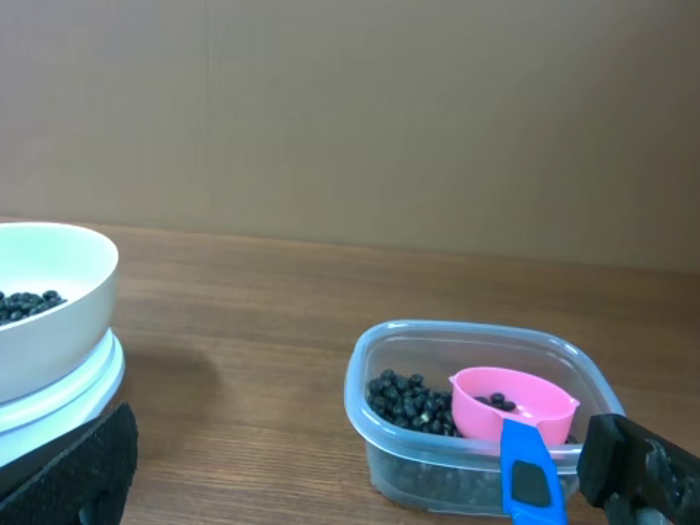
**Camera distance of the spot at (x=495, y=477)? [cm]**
24.6

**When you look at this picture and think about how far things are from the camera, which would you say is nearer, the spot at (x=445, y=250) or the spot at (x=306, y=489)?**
spot at (x=306, y=489)

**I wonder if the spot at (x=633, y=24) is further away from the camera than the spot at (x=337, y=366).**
yes

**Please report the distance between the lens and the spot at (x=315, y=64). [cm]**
54.7

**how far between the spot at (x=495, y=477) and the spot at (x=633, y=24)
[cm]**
51.1

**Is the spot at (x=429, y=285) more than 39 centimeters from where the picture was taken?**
yes

